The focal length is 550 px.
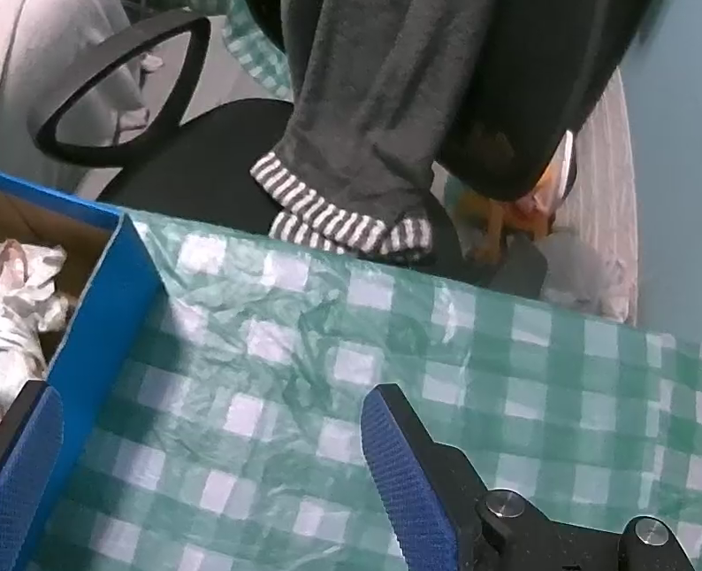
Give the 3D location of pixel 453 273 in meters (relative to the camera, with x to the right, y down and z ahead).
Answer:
(0.133, -0.014, 0.699)

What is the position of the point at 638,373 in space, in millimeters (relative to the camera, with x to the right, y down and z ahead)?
(256, 76, 426)

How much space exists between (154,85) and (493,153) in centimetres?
110.3

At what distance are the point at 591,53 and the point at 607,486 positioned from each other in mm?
368

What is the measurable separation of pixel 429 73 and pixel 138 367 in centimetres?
43.3

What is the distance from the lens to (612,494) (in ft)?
1.266

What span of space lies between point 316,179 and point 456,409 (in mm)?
403

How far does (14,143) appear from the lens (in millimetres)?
895

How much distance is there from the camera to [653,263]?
2.461 feet

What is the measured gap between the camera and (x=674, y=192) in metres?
0.717

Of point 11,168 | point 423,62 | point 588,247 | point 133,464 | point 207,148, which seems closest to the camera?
point 133,464

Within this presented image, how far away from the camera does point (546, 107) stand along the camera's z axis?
49.5 centimetres

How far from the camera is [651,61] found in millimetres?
824

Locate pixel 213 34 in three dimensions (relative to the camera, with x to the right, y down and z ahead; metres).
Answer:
(-0.377, -0.742, 1.453)

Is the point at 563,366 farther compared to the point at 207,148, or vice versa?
the point at 207,148

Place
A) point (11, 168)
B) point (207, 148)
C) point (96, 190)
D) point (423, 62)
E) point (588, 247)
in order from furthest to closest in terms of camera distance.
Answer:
point (96, 190) → point (11, 168) → point (588, 247) → point (207, 148) → point (423, 62)

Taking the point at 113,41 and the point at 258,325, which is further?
the point at 113,41

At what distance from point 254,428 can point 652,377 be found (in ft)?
1.123

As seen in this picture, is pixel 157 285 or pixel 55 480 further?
pixel 157 285

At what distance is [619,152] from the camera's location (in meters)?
0.940

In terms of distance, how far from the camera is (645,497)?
0.386 meters

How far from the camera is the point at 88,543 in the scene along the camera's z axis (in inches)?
13.02

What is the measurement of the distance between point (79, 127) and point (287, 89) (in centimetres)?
55.9
